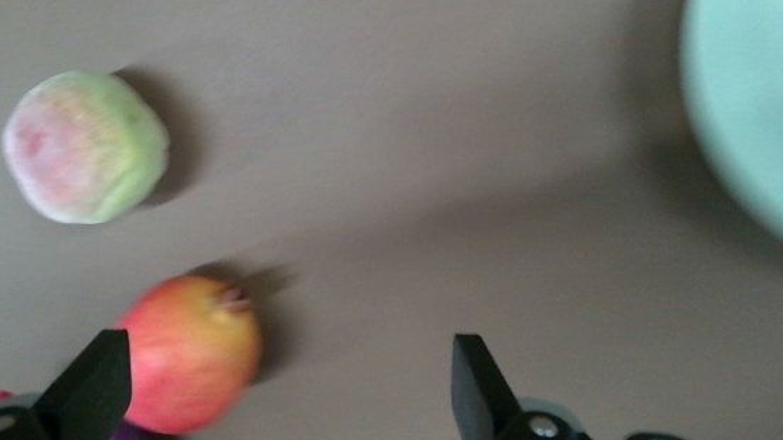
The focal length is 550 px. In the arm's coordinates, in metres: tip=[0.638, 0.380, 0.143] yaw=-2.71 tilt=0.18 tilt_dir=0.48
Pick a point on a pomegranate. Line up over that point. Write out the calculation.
Pomegranate: at (190, 354)
Going straight down, the gripper lands at: (358, 220)
Error right in the image ≈ -0.074 m
Error up in the image ≈ -0.053 m
Image right, in the arm's axes = (cos(yaw), sin(yaw)) = (cos(-2.71), sin(-2.71)) = (-0.908, -0.418)
Image up, in the arm's axes = (-sin(yaw), cos(yaw)) = (0.418, -0.908)
Move = error right · image right + error up · image up = -0.074 · (-0.908, -0.418) + (-0.053) · (0.418, -0.908) = (0.045, 0.079) m
Target = tip + move = (0.638, 0.380) + (0.045, 0.079) = (0.683, 0.459) m
Distance to move = √(0.045² + 0.079²) = 0.091 m
Lined up before the move (within 0.02 m)? 0.091 ≥ 0.02, so no
